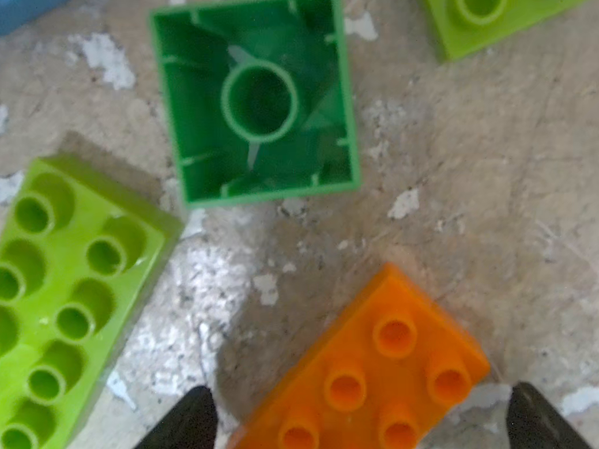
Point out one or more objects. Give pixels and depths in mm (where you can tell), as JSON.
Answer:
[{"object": "lime brick", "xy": [59, 308], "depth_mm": 92}, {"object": "dark green square", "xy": [260, 100]}]

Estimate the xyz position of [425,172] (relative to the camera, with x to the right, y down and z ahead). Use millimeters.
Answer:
(30, -11, 87)

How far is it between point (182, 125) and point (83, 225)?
0.036 m

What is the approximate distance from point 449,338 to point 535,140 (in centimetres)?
4.6

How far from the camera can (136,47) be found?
9.0 cm

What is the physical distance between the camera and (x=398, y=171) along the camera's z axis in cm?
8.8

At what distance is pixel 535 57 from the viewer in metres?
0.076

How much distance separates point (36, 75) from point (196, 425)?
8.1 centimetres

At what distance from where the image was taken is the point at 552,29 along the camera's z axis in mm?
74

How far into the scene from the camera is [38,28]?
0.303 ft

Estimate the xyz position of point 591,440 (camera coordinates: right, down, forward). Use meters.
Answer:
(0.078, 0.053, 0.098)

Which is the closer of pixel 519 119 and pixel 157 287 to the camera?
pixel 519 119

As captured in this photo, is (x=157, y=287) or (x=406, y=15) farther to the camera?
(x=157, y=287)

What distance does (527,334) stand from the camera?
0.093 m

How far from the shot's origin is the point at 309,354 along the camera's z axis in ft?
0.324

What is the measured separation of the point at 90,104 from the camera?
0.095 meters
